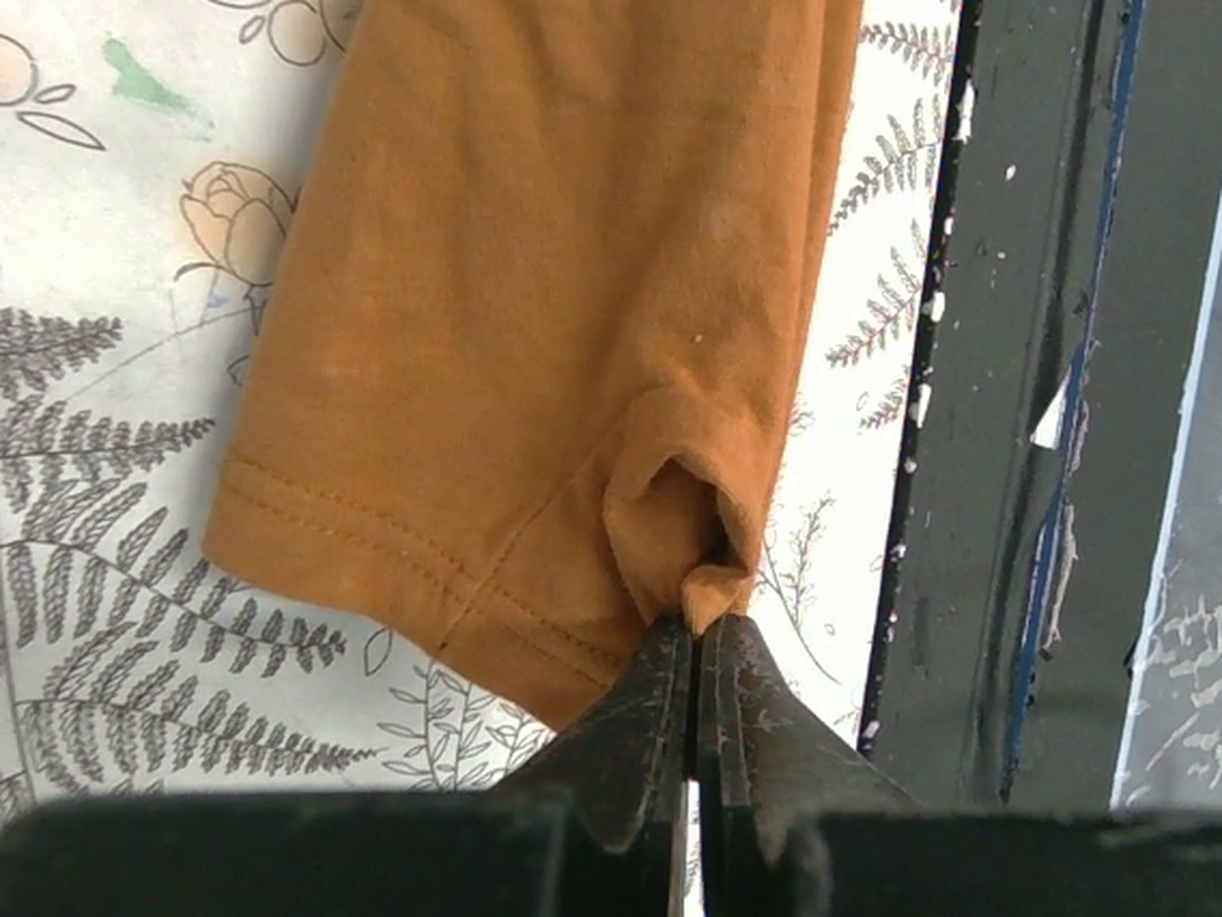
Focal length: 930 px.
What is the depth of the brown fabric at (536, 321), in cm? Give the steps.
Physical size: about 8.6 cm
Opposite edges: (283, 264), (795, 380)
Size in pixels = sqrt((795 - 283)^2 + (380 - 264)^2) = 525 px
Depth = focal length * physical size / size in pixels = 930 * 8.6 / 525 = 15.2 cm
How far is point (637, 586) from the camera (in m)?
0.149
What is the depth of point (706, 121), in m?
0.159
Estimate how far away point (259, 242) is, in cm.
15.0
